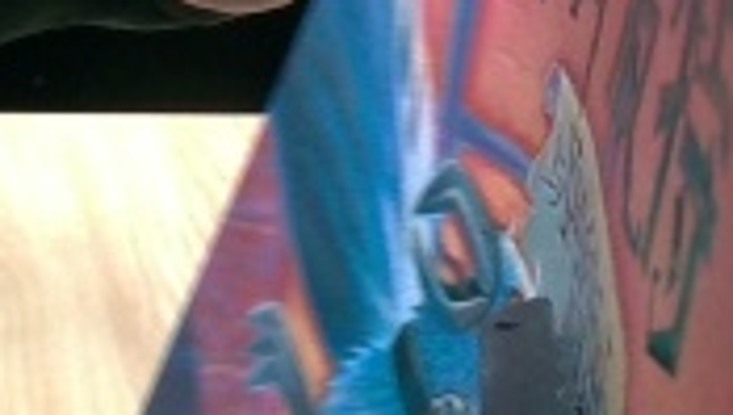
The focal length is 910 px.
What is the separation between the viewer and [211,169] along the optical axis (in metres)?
0.54

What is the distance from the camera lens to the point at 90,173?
513mm

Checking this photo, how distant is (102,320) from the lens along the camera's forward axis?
15.92 inches

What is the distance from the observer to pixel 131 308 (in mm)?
416

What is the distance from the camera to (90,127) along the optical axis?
0.56 m

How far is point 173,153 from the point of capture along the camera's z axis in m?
0.55
